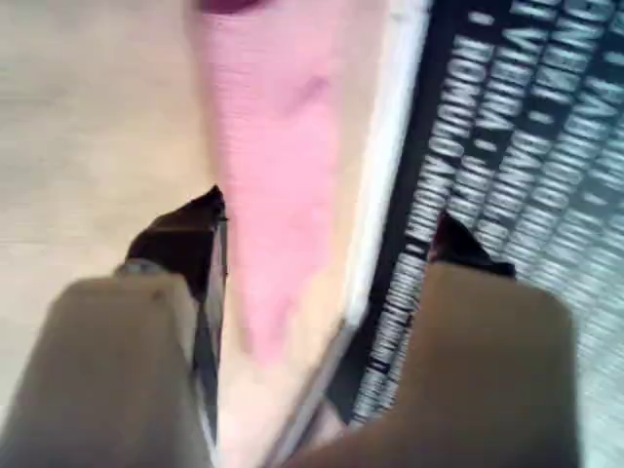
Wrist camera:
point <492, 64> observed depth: 0.515 m
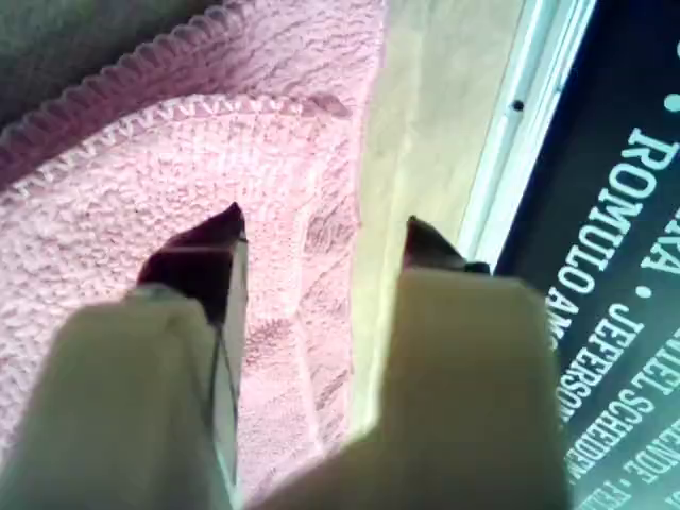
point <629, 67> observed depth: 0.293 m
